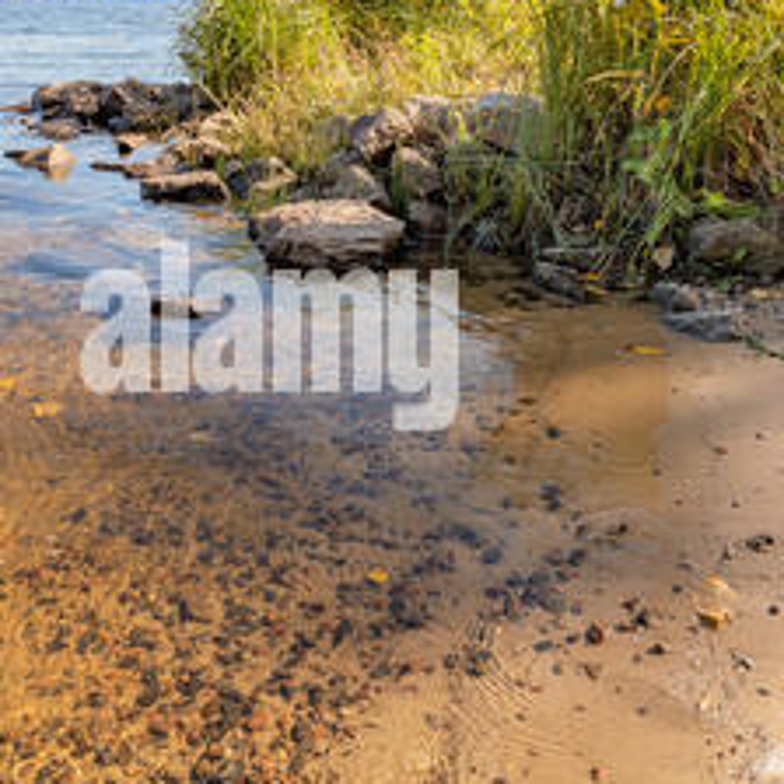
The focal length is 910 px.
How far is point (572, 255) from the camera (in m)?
4.727
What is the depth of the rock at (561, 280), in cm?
457.0
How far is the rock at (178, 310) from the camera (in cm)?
441.6
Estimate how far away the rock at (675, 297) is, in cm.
414.8
